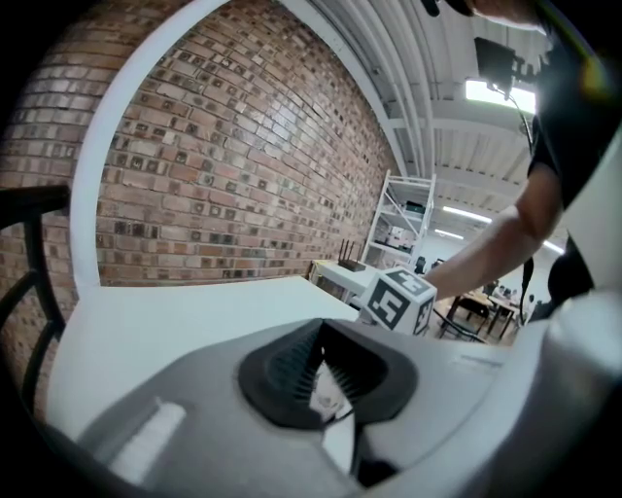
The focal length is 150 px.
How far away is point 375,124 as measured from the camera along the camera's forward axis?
4.288 ft

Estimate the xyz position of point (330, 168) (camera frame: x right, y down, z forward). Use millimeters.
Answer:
(131, -586, 1007)

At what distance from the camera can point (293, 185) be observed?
2.677 ft

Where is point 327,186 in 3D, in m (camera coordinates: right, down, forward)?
(0.102, -0.455, 1.034)

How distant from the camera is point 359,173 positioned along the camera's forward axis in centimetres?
130.5

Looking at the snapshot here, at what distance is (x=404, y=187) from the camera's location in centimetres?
161.2

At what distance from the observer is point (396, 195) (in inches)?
77.53

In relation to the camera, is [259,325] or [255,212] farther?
[255,212]

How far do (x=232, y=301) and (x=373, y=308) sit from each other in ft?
1.223

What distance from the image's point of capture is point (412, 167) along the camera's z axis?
2523mm

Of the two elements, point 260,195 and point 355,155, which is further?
point 355,155

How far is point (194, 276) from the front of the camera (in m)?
0.554

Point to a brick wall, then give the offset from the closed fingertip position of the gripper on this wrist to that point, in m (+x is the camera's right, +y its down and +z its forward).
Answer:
(193, 175), offset (-0.482, -0.339, 0.340)

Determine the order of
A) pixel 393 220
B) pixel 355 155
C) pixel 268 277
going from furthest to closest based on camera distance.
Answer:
pixel 393 220 > pixel 355 155 > pixel 268 277

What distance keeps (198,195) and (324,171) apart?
2.599ft

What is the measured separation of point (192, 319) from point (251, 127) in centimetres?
77.2

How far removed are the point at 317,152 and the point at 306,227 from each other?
0.513m

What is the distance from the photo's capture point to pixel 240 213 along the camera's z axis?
25.38 inches
